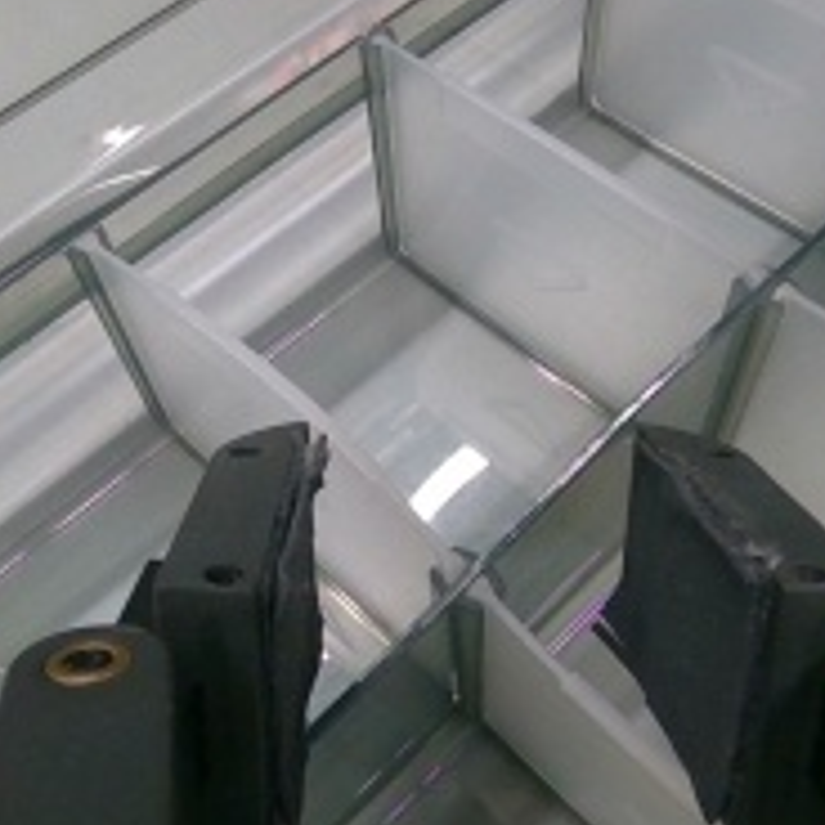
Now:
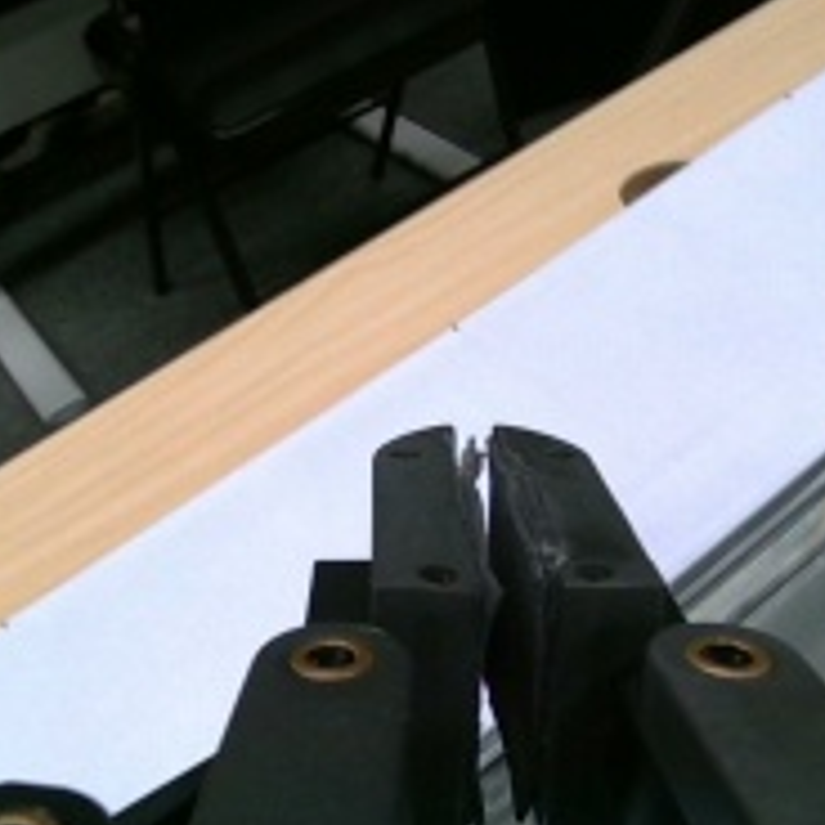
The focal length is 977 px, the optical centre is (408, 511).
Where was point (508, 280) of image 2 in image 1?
out of view
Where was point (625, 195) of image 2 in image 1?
out of view
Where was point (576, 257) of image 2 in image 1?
out of view
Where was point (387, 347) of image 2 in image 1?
out of view
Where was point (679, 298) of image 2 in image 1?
out of view
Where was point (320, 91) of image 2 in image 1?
out of view
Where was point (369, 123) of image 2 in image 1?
out of view
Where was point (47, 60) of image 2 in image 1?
out of view
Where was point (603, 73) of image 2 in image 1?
out of view
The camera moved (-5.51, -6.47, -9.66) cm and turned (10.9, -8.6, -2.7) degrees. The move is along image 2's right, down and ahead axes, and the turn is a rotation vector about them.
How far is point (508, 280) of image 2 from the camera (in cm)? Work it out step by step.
In image 1: out of view, so can't triangulate
Depth ≈ 43.4 cm
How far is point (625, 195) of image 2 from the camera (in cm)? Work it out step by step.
In image 1: out of view, so can't triangulate
Depth ≈ 46.0 cm
